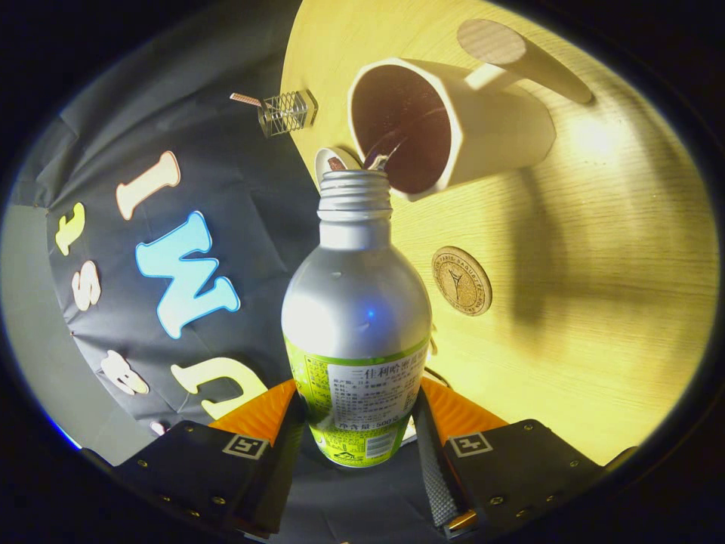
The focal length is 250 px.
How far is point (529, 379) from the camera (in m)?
0.238
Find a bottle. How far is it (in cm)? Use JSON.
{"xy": [356, 316], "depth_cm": 7.9}
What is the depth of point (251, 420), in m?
0.087
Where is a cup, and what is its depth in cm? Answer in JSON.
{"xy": [451, 125], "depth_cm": 7.0}
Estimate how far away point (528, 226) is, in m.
0.174
